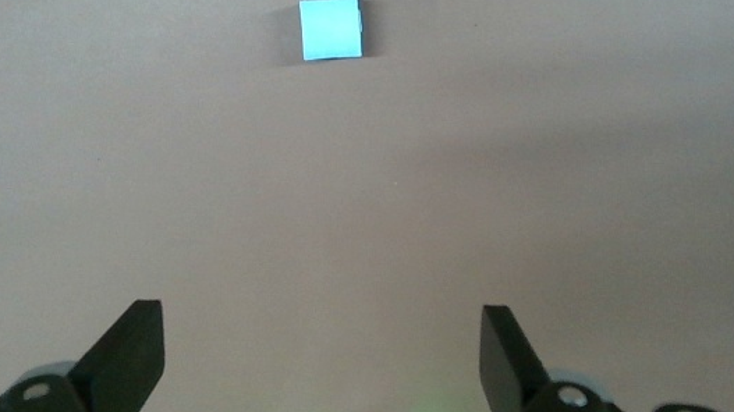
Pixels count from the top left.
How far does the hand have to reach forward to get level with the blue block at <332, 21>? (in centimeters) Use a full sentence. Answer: The axial distance from the jaws to the blue block at <332, 21> is 39.5 centimeters.
